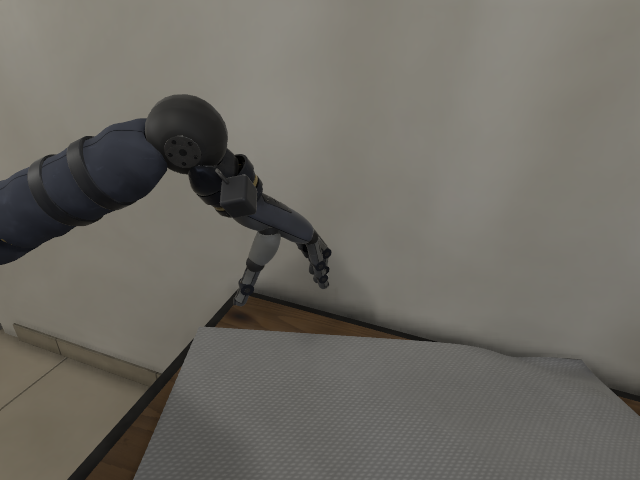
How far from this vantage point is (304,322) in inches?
24.98

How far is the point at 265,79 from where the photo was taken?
20.78 inches

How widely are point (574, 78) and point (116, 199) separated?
0.552m

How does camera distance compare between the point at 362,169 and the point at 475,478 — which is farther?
the point at 362,169

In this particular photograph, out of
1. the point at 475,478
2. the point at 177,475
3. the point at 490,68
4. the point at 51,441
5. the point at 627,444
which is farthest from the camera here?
the point at 51,441

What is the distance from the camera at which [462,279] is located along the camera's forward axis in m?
0.578

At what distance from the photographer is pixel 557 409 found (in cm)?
51.4

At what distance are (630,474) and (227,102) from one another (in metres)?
0.791

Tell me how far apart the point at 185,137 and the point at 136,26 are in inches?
16.49

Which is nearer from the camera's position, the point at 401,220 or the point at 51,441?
the point at 401,220

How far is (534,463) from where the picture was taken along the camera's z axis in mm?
437

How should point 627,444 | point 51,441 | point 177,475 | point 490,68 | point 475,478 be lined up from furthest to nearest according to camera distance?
point 51,441
point 627,444
point 490,68
point 475,478
point 177,475

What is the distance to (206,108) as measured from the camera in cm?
29.8

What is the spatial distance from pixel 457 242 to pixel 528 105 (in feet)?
0.719

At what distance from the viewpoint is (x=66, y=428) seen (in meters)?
0.859

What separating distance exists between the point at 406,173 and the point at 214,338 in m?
0.423

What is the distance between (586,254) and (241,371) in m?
0.558

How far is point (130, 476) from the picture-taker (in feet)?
1.243

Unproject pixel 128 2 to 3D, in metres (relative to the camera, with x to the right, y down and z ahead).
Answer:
(-0.309, -0.383, 0.536)

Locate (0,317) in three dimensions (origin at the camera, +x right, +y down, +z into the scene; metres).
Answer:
(-1.033, 0.251, 1.075)

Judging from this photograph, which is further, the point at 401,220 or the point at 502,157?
the point at 401,220

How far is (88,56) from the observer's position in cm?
59.7

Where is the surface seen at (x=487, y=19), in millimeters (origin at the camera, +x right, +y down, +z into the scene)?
(212, -279, 421)
